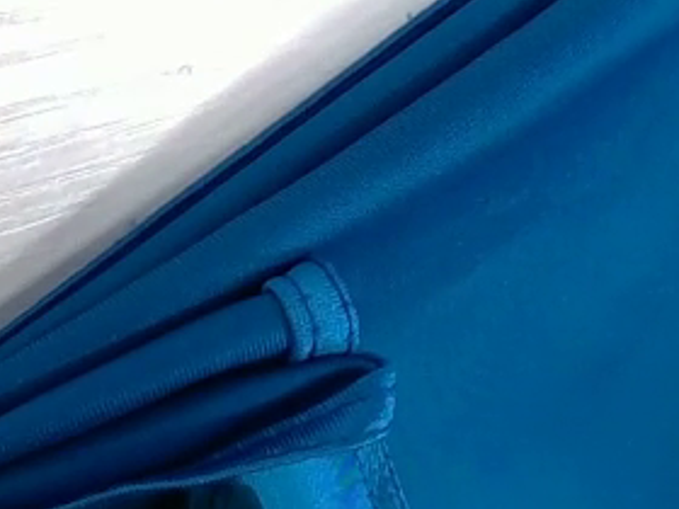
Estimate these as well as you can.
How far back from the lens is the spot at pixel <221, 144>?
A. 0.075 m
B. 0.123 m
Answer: B.
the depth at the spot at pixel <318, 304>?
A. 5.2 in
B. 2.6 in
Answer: A.
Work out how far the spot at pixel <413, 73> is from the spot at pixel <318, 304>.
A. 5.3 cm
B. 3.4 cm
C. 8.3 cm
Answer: B.
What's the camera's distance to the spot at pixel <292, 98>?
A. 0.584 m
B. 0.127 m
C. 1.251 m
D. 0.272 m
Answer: B.
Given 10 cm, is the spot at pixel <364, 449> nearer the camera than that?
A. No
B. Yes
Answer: A.
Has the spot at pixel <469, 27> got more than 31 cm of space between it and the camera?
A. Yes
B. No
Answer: B.
